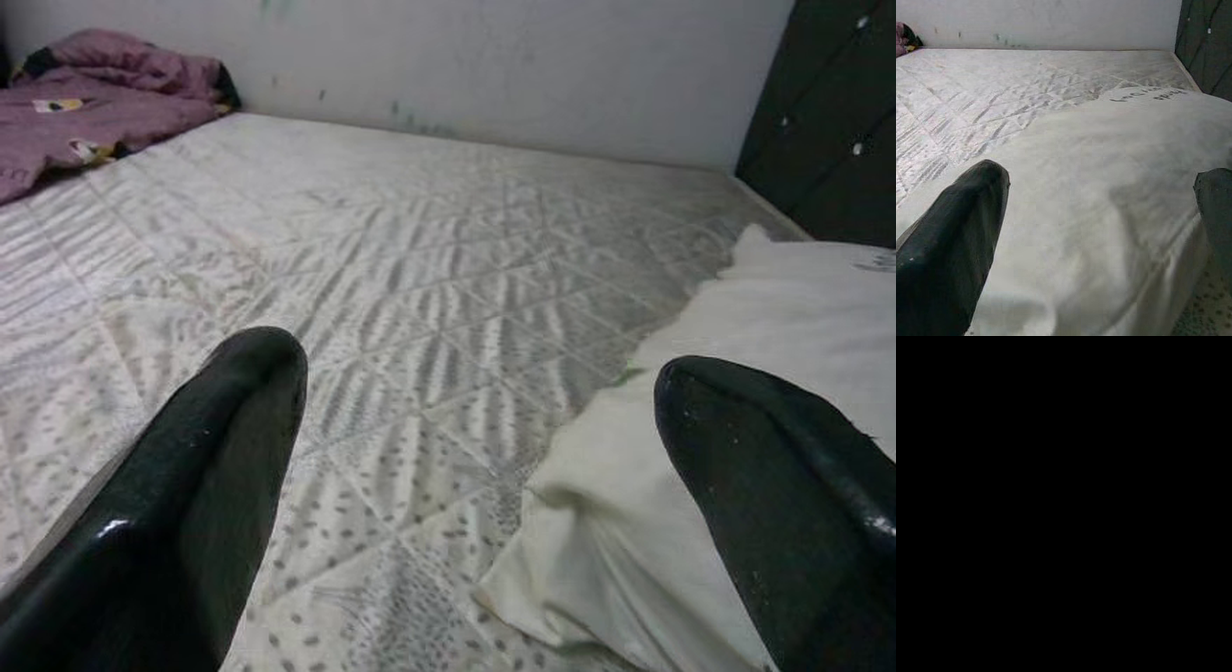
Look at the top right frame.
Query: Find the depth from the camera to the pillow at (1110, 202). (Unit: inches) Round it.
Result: 10
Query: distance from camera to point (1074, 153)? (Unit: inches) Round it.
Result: 13
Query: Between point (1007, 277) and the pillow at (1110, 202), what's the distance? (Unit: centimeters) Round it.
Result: 11
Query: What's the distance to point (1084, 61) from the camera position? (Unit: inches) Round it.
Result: 47
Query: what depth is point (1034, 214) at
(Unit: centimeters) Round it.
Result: 26
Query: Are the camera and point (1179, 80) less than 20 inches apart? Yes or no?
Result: no
